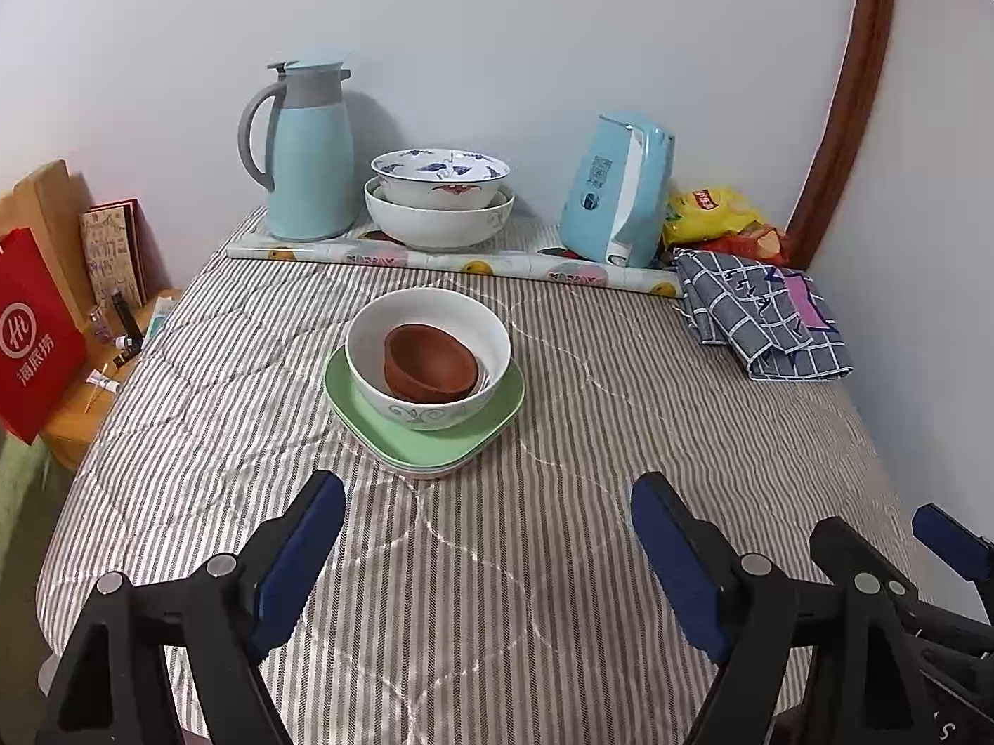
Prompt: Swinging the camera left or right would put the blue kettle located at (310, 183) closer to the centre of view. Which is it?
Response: Left.

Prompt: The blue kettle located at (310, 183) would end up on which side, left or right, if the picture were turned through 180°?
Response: Right.

